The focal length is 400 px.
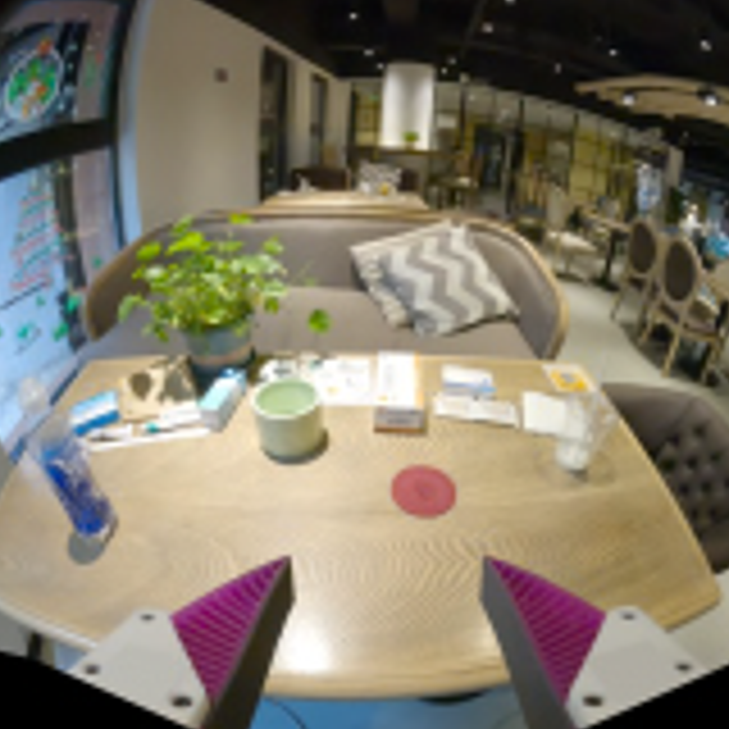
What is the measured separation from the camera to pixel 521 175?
551.7cm

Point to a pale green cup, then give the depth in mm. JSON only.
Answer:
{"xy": [293, 421], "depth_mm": 533}

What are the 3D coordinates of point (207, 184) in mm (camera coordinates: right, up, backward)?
(-1109, 1291, -2438)

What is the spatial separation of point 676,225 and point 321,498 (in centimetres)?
692.6

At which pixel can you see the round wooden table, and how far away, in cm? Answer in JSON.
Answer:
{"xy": [334, 544], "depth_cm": 44.3}

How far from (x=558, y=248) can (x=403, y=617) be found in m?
4.126

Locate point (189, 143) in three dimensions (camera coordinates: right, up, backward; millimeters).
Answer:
(-1118, 1432, -2042)

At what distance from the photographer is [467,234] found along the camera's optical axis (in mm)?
1508

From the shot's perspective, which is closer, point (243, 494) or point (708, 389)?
point (243, 494)

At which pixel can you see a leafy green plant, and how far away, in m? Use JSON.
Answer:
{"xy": [198, 289], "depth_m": 0.613}

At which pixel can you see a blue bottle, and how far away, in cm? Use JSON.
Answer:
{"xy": [75, 489], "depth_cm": 37.3}

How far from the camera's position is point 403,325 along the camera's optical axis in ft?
4.669

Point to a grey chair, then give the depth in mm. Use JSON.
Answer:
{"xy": [708, 462], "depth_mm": 713}

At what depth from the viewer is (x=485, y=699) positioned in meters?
0.741

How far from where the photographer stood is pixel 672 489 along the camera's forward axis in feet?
2.616

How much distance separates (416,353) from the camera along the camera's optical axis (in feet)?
4.146

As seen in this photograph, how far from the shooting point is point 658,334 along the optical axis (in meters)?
2.782

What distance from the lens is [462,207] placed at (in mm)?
5451

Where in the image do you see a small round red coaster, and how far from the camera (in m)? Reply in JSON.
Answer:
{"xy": [426, 489], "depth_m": 0.522}

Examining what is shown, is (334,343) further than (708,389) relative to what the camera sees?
No

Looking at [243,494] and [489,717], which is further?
[489,717]

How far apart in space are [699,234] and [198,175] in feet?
21.876

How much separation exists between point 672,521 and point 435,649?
434mm
